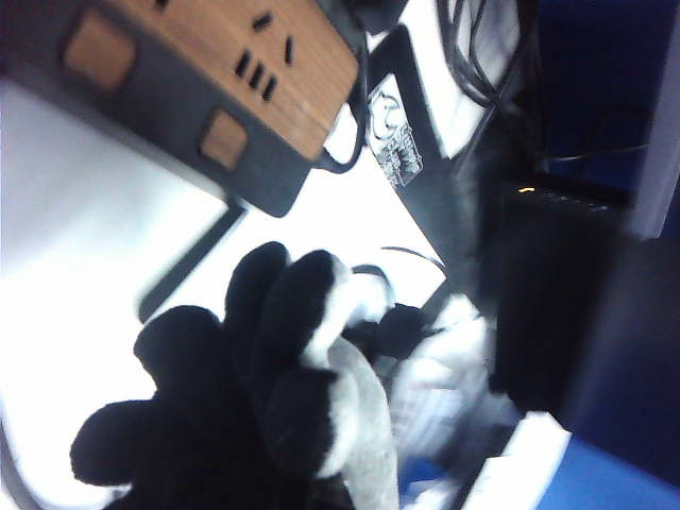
**Question:** Using depth, how far is the spot at pixel (x=534, y=290) from the spot at pixel (x=214, y=249)?
Options: 15 cm | 7 cm | 32 cm
**Answer:** 32 cm

**Question:** Guess how far the spot at pixel (x=53, y=320) is from the lens.
Options: 17 cm | 10 cm
**Answer:** 17 cm

**Question:** So how far away from us is the spot at pixel (x=659, y=435) in this picture?
Options: 24 cm | 87 cm | 45 cm
**Answer:** 45 cm

**Question:** From this vantage point, how far off is the spot at pixel (x=2, y=233)?
Options: 15 cm | 28 cm | 4 cm | 8 cm
**Answer:** 15 cm

**Question:** the spot at pixel (x=534, y=290) or the spot at pixel (x=214, y=249) nearer to camera
Options: the spot at pixel (x=214, y=249) | the spot at pixel (x=534, y=290)
**Answer:** the spot at pixel (x=214, y=249)

**Question:** What's the extra depth of the spot at pixel (x=480, y=375) beyond the spot at pixel (x=170, y=488)?
Options: 25 cm | 41 cm | 9 cm | 15 cm
**Answer:** 41 cm

**Question:** Can you estimate how far the spot at pixel (x=659, y=435) is from the spot at pixel (x=53, y=320)?
Options: 51 cm | 102 cm
**Answer:** 51 cm

